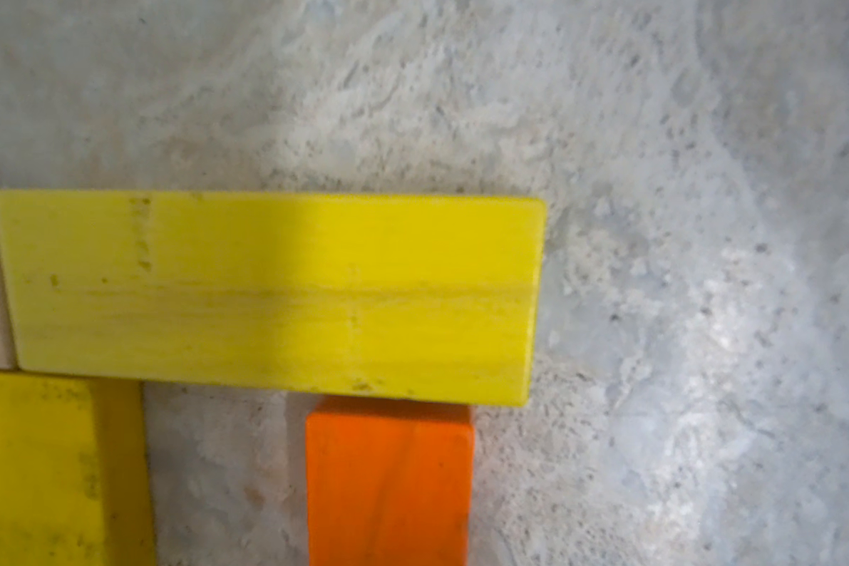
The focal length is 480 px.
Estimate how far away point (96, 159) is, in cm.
8.5
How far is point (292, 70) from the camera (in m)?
0.078
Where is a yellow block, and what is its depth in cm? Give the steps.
Position in the image: (326, 294)
Edges: (6, 282), (536, 302)
Apparent size = √((536 − 6)² + (302 − 282)²) = 530 px
Actual size ≈ 8.7 cm
Distance = focal length × actual size / apparent size = 480 × 8.7 / 530 = 7.9 cm
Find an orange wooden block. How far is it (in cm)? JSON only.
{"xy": [388, 454], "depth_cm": 7.8}
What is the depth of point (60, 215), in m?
0.077
